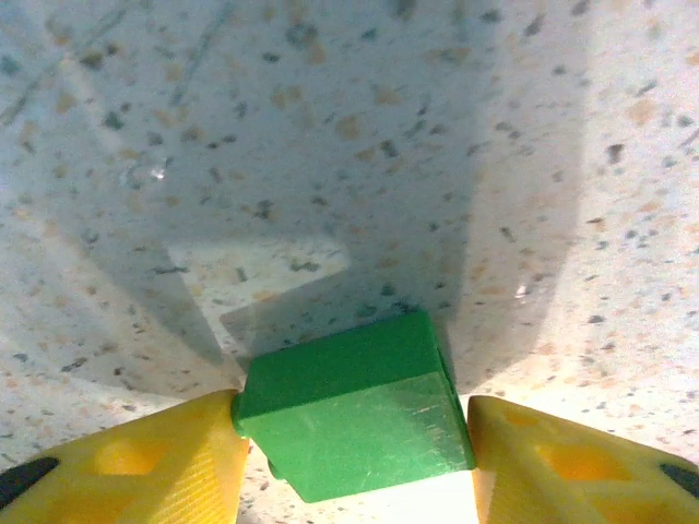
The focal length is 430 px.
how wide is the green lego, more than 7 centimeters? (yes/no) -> No
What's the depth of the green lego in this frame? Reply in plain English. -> The green lego has a depth from the camera of 8 centimeters.
